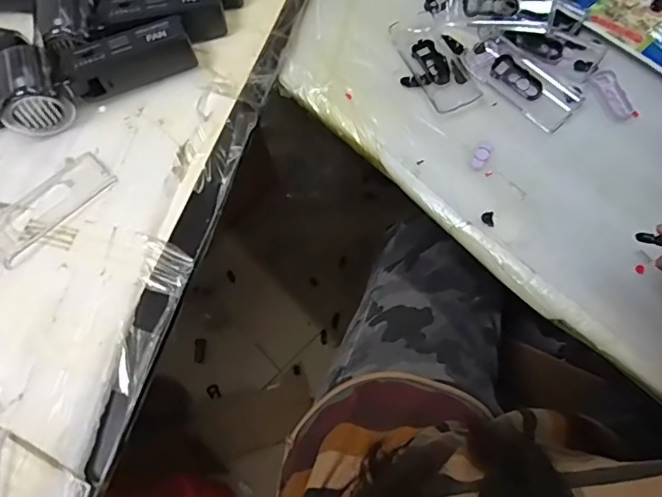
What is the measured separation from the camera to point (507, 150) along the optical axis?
1.430 ft

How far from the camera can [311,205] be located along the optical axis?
124.4 cm

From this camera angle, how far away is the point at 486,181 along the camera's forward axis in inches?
17.02

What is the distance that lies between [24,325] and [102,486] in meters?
0.132

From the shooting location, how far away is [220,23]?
1.591 feet

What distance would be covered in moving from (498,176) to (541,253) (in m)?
0.074

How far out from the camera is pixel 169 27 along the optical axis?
0.447 metres

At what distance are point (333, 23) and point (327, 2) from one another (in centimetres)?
2.6

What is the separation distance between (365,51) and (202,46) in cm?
15.8

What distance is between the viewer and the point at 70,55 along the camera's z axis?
1.438 ft

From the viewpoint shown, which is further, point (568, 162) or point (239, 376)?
point (239, 376)

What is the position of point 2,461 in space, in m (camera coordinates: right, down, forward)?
(-0.218, 0.141, 0.363)

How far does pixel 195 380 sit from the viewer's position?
117.0 centimetres

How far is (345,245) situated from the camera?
1202 millimetres

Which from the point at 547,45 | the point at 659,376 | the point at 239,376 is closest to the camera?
the point at 659,376

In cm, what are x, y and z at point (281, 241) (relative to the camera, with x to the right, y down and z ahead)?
(-11.6, -1.8, 124.3)

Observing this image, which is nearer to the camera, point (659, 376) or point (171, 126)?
point (659, 376)

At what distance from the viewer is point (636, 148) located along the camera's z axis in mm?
435

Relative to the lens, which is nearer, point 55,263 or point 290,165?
point 55,263

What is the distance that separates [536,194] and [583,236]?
4.9cm

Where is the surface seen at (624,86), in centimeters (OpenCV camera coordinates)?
(26.2, -14.5, 45.0)

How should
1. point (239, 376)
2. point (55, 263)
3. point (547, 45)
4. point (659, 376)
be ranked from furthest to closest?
point (239, 376) → point (547, 45) → point (55, 263) → point (659, 376)

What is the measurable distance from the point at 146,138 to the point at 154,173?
38 mm
